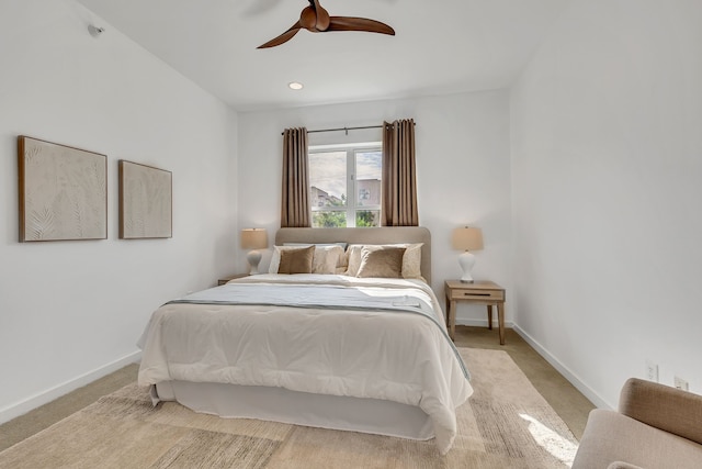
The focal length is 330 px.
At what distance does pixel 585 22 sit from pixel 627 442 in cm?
251

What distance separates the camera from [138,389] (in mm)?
2367

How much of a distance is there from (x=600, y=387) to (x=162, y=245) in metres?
3.77

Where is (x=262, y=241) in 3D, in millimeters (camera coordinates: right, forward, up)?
(-1127, 4152, -84)

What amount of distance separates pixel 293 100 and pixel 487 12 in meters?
2.45

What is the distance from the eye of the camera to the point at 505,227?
3.92 meters

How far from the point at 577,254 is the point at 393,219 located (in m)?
2.04

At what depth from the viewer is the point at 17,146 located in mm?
2047

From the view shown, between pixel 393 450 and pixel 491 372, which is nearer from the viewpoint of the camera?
pixel 393 450

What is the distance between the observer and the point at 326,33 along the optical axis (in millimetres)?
2777

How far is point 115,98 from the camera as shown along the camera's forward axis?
272cm

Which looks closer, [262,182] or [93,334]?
[93,334]

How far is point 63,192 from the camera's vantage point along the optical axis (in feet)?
7.46

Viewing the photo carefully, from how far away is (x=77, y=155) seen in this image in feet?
7.79

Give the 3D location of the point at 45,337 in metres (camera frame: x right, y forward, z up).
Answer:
(-2.06, 2.20, -0.70)

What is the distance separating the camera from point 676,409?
41.6 inches

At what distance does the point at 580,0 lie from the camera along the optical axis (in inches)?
88.3

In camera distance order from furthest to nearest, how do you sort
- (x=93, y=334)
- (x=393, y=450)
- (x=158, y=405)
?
1. (x=93, y=334)
2. (x=158, y=405)
3. (x=393, y=450)

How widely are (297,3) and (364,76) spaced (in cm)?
125

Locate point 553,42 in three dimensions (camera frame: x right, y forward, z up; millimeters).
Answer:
(1670, 2686, 1584)

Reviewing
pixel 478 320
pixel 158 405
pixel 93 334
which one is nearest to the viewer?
pixel 158 405

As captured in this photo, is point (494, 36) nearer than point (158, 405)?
No

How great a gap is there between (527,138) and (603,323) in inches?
80.7
